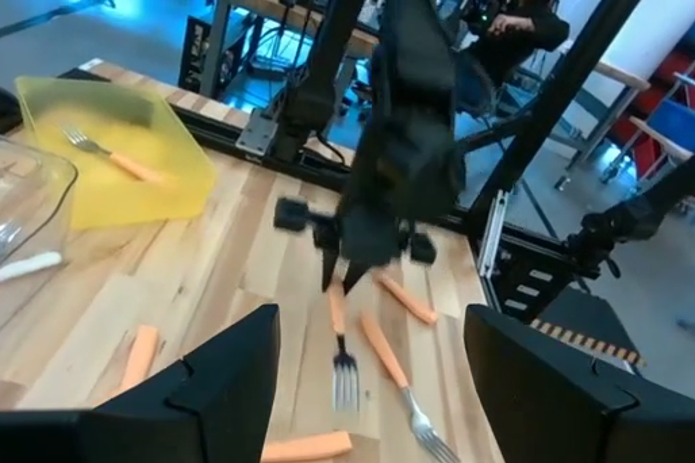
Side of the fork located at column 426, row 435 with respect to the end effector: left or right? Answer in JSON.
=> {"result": "right"}
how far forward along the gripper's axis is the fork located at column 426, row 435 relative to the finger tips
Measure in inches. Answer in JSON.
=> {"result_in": 10.3}
